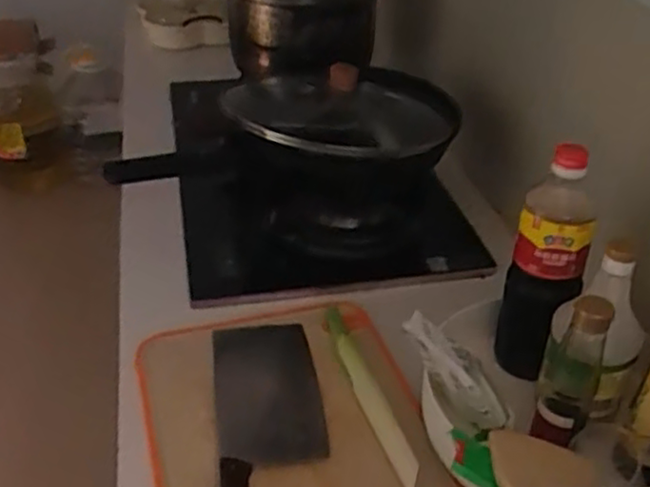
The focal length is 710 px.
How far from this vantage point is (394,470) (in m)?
0.704

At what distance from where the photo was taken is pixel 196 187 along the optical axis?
0.982m

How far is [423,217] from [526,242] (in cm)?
29.8

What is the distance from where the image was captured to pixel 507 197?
4.254 ft

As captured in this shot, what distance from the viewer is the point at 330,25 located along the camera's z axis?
1.128 metres

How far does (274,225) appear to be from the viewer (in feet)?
3.334

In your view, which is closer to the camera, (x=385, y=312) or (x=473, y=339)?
(x=473, y=339)

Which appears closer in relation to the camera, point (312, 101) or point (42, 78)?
point (312, 101)

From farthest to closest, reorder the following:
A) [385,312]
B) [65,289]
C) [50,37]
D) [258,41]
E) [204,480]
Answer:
1. [65,289]
2. [50,37]
3. [258,41]
4. [385,312]
5. [204,480]

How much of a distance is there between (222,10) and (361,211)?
0.718 meters

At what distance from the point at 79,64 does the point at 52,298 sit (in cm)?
74.1

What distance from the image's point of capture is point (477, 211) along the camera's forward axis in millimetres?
1238

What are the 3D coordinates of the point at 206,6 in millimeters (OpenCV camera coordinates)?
(-243, -492, 1520)

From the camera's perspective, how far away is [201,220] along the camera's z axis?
38.81 inches

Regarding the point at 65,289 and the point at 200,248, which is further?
the point at 65,289

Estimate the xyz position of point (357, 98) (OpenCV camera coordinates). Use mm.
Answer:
(44, -193, 958)

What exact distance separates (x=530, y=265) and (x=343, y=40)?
1.845ft

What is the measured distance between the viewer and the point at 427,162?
941 millimetres

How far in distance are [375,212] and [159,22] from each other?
740 millimetres

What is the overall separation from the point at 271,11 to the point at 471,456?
0.763 meters

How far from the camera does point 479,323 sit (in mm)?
833

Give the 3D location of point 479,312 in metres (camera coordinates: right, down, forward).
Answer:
(0.181, 0.081, 0.824)

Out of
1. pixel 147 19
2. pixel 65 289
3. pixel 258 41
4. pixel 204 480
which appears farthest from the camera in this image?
pixel 65 289
